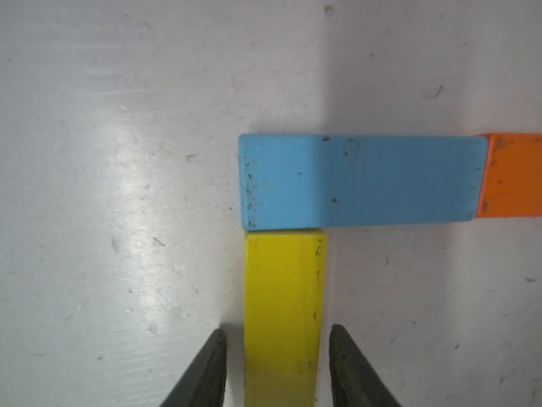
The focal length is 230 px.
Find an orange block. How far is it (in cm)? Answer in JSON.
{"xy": [528, 176], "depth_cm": 8.3}
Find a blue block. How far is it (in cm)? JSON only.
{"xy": [358, 180], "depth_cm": 7.6}
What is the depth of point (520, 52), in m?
0.088
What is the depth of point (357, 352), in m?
0.076
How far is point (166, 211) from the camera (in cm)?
8.4
